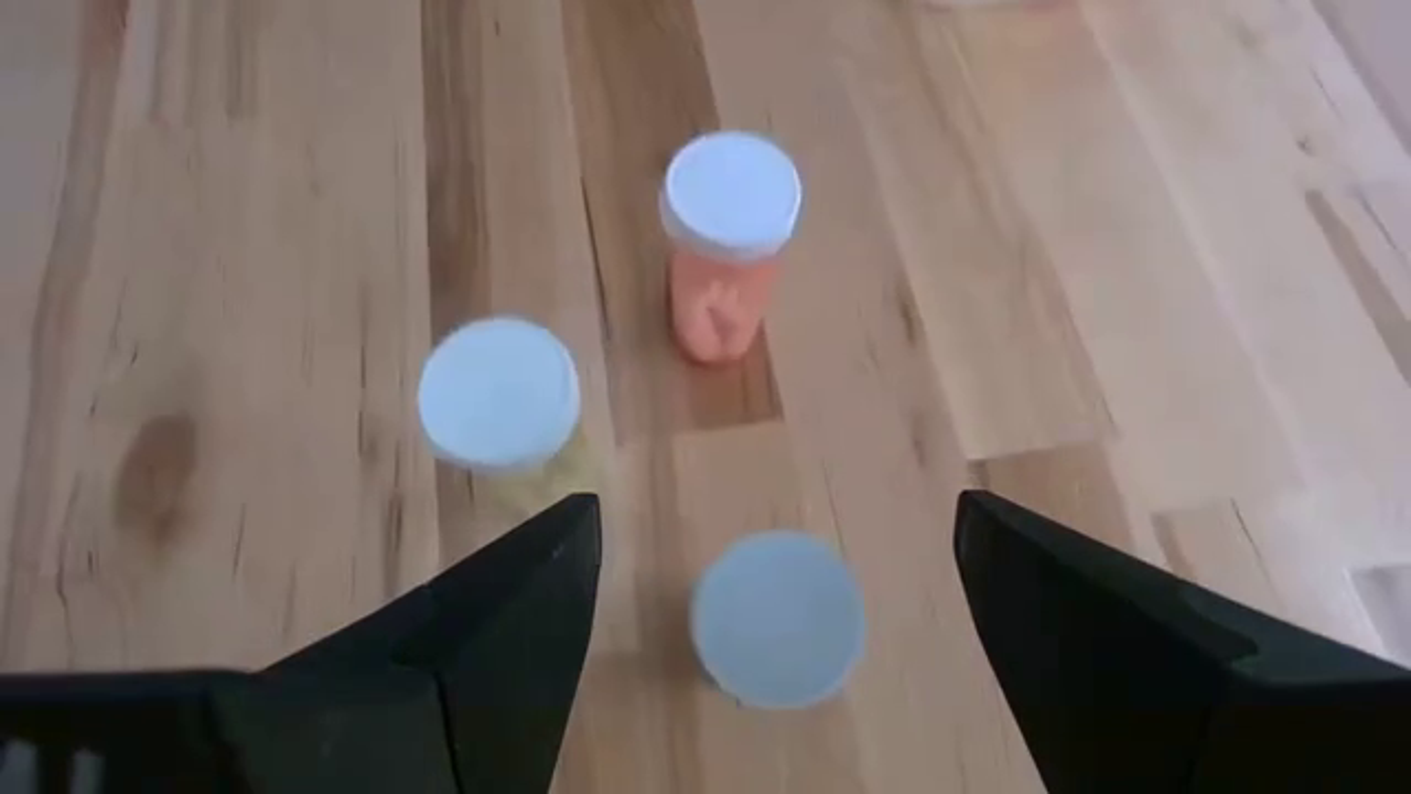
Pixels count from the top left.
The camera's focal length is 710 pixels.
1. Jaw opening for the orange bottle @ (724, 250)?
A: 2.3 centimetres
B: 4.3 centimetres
A
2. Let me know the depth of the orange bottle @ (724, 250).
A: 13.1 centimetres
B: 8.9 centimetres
A
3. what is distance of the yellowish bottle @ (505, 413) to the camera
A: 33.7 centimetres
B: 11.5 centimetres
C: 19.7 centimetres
B
